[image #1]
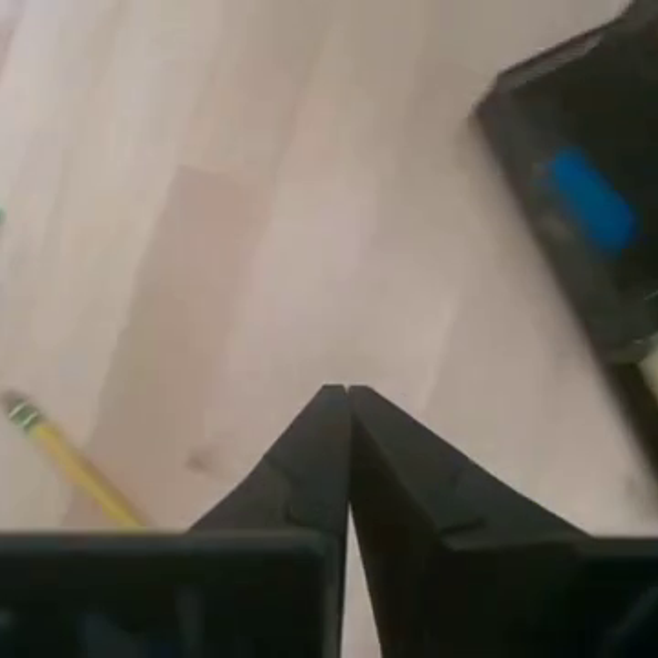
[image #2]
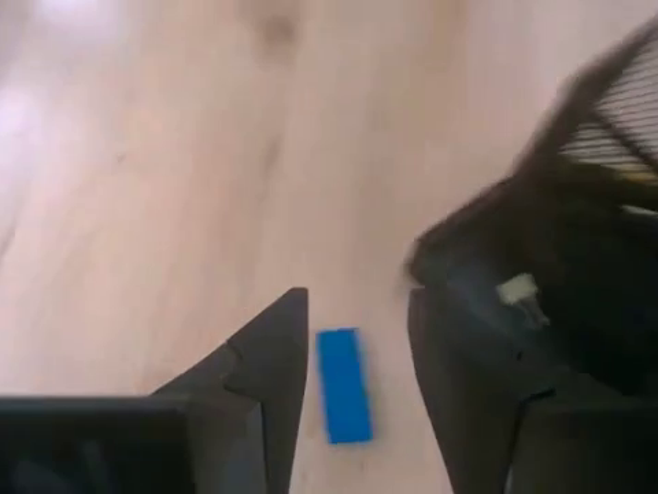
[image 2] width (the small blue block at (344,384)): 20 mm
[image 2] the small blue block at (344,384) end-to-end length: 49 mm
